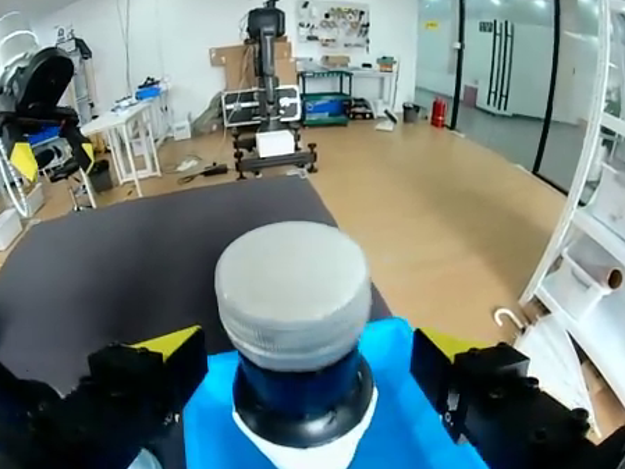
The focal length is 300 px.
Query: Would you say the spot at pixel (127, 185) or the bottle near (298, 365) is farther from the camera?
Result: the spot at pixel (127, 185)
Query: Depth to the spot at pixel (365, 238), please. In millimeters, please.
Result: 1728 mm
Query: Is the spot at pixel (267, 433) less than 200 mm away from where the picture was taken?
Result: yes
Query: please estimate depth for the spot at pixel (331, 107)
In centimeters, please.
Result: 379.1 cm
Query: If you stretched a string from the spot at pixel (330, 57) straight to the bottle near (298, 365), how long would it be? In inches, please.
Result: 176.7 in
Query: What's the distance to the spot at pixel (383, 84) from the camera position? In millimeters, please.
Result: 4130 mm
